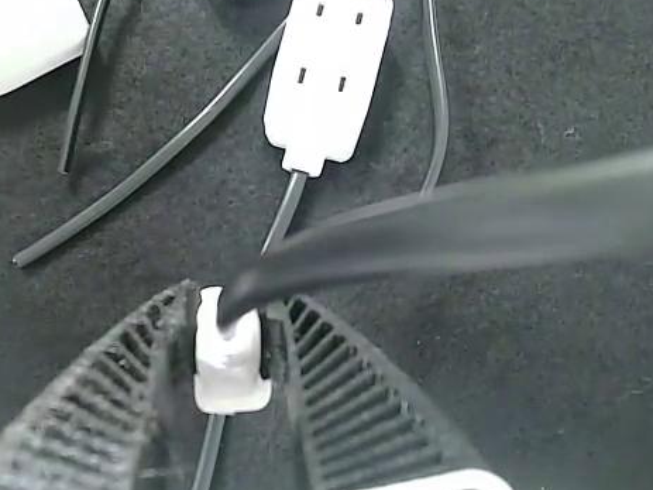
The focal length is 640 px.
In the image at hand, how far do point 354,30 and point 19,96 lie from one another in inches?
4.34

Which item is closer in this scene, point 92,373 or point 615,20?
point 92,373

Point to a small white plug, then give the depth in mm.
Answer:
(227, 370), 121 mm

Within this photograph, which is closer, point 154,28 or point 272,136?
point 272,136

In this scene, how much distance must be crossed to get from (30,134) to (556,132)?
0.541 feet

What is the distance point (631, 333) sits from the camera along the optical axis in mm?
189

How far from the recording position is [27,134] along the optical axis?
0.649 ft

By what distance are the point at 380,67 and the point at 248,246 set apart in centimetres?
7.2

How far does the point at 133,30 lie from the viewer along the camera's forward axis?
8.13 inches

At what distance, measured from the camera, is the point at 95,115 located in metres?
0.200

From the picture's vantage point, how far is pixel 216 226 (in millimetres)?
193

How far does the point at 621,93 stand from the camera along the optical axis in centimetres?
20.5

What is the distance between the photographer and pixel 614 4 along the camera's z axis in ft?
0.694

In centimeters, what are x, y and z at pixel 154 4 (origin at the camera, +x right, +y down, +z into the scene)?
(-5.8, -8.0, 20.8)

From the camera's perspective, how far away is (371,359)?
106mm

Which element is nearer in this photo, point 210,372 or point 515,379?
point 210,372

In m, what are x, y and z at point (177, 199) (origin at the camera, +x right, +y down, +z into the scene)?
(-0.046, -0.014, 0.195)
